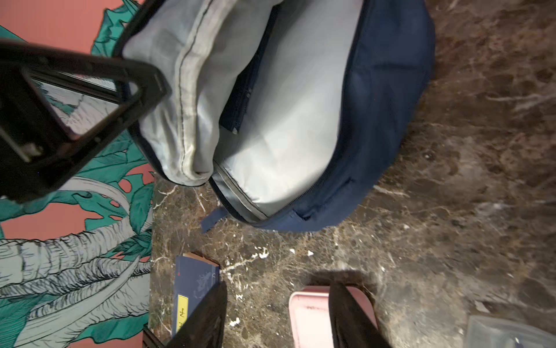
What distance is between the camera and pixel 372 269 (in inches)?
7.73

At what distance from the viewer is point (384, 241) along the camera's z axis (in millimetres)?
191

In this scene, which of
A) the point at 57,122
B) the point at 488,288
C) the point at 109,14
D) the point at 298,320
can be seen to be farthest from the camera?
the point at 109,14

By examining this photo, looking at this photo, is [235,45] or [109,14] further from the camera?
[109,14]

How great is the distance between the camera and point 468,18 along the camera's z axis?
0.162 meters

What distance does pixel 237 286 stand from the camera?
1.103 ft

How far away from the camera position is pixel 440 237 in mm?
163

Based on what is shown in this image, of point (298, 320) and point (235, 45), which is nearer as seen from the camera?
point (235, 45)

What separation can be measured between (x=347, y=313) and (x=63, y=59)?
6.31 inches

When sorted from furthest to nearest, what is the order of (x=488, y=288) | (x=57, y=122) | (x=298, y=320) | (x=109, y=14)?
(x=109, y=14) > (x=298, y=320) > (x=488, y=288) > (x=57, y=122)

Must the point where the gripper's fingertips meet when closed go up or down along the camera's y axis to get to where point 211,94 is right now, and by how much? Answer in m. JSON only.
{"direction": "up", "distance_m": 0.103}

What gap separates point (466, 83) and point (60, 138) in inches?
11.23

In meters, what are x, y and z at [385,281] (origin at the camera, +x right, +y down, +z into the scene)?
(0.106, 0.091, 0.188)

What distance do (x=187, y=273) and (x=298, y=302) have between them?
0.988ft

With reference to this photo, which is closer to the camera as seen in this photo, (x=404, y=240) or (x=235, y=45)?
(x=235, y=45)

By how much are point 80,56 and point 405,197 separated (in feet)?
0.799

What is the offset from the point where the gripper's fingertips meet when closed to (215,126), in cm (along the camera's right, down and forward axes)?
(-4.3, -8.7, 4.8)

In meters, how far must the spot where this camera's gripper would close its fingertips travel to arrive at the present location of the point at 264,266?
0.215

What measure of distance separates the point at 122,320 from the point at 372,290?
2.563ft

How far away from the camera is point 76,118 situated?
60.5 cm

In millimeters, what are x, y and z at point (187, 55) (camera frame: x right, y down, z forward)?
(-50, -66, 110)

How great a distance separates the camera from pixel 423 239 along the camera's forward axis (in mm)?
171

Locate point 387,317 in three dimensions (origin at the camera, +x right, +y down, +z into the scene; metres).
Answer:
(0.106, 0.122, 0.184)

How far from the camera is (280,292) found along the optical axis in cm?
27.2

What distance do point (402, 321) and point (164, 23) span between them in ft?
0.904

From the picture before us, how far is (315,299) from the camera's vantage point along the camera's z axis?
204mm

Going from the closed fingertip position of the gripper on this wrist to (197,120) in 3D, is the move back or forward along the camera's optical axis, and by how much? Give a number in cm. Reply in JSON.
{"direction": "forward", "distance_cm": 4.0}
